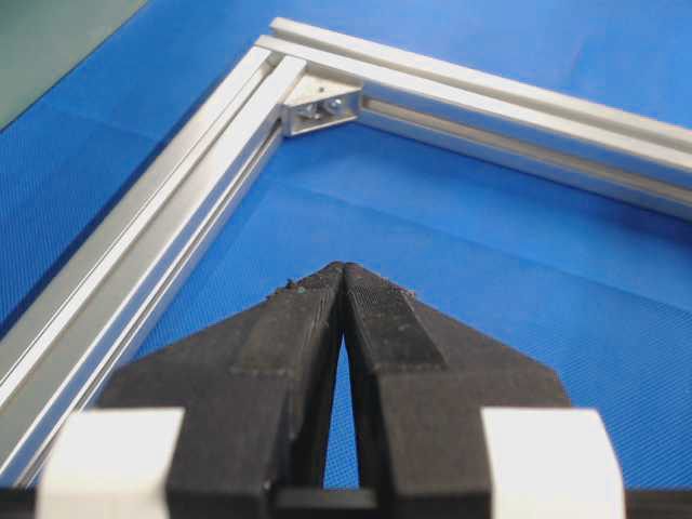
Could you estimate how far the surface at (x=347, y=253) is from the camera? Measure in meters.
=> 0.293
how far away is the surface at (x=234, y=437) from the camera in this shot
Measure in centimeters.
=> 6.5
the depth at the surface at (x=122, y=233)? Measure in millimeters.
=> 265
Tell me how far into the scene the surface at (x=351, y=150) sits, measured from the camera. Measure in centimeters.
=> 33.5
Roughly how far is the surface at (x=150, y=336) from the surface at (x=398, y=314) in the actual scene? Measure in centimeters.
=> 17.9
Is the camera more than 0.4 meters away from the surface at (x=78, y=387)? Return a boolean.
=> false
